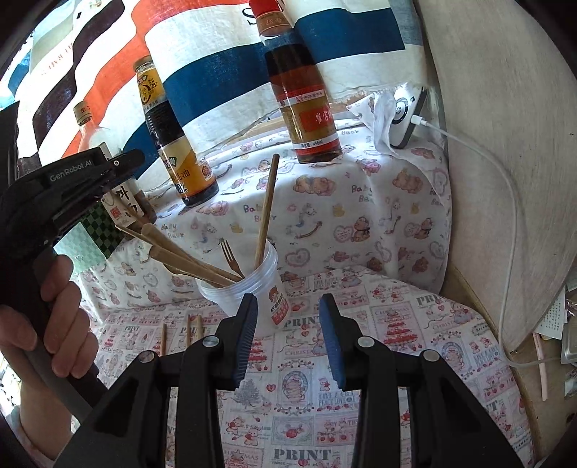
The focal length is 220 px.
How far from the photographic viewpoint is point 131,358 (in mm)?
277

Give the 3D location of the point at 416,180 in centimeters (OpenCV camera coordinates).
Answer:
(16.0, -7.7, 23.6)

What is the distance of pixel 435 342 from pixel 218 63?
39.4 cm

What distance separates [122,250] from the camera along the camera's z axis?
29.9 cm

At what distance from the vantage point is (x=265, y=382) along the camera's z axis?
21.0 cm

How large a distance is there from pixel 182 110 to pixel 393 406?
11.46 inches

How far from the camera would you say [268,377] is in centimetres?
21.5

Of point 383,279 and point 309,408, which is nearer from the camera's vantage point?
point 309,408

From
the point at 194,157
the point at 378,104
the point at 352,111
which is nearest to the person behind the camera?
the point at 378,104

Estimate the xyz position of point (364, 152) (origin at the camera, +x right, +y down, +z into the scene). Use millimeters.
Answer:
(101, -120, 265)

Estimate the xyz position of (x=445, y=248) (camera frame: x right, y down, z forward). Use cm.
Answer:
(23.3, 0.9, 27.0)

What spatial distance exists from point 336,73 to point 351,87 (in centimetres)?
2.5

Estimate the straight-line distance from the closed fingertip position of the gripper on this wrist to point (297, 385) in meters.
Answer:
0.13

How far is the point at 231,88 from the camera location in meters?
0.20

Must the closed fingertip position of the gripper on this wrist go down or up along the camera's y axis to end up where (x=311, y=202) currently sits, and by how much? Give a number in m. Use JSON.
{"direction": "up", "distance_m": 0.085}

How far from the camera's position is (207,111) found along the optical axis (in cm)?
20.1

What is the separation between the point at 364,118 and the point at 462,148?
157 millimetres

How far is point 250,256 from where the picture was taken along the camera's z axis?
11.52 inches

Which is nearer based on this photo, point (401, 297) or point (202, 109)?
point (202, 109)

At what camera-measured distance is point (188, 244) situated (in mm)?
292

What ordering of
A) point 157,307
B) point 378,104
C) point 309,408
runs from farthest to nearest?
1. point 157,307
2. point 378,104
3. point 309,408

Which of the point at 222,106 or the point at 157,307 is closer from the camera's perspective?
the point at 222,106

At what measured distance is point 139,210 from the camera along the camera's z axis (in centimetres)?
28.9

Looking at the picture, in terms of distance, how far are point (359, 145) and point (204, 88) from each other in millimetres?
225

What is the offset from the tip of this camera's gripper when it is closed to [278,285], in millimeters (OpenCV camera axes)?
(-12, 13, 123)

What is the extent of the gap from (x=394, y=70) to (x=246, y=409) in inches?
17.34

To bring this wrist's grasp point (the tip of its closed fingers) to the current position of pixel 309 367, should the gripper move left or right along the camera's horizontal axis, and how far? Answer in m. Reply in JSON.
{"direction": "right", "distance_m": 0.021}
